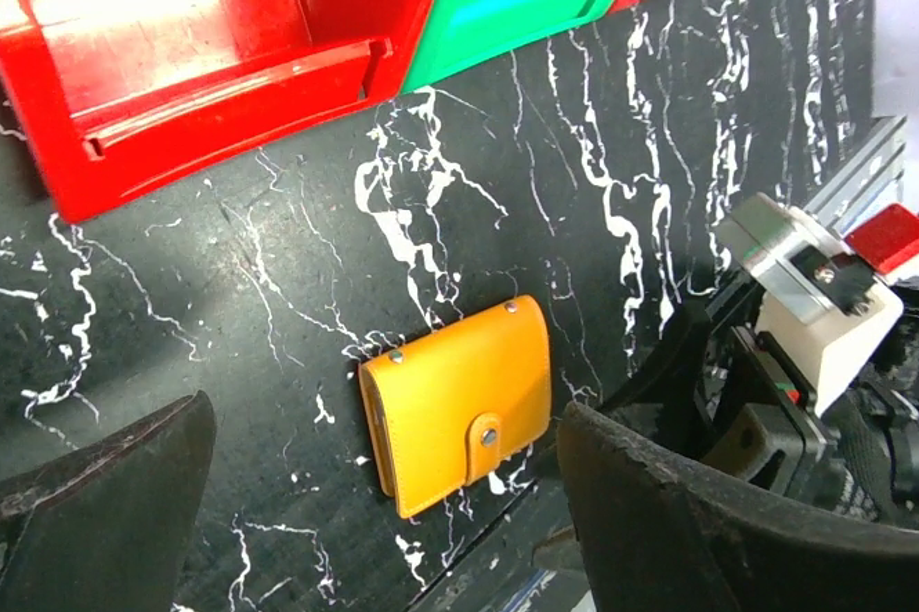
distance gripper fingertips→the red bin seen at (145, 75)? Tell me briefly.
approx 13.3 centimetres
What's the left-right separation from the fingertips to the green bin seen at (476, 28)? Tell me briefly.
3.3 centimetres to the right.
By how much should the gripper move forward to bring its tips level with the green bin seen at (476, 28)? Tell me briefly.
About 13.7 centimetres.
